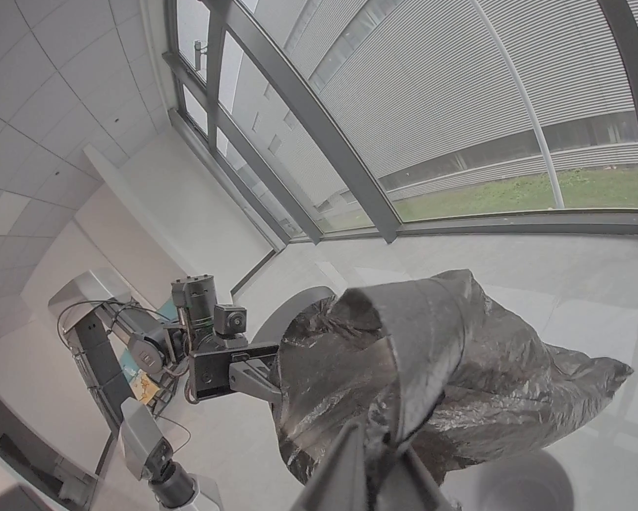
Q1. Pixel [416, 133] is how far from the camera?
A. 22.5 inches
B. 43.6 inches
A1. B.

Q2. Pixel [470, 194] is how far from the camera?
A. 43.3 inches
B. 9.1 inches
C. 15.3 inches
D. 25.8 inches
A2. A.

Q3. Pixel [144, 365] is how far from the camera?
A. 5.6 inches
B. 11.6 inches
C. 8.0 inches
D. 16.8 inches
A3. B.

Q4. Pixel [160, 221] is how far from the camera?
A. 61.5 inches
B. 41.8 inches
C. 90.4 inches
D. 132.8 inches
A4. D.

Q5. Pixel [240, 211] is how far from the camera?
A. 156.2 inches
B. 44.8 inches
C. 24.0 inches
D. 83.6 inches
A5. A.

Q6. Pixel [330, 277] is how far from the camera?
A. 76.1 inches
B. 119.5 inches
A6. A.

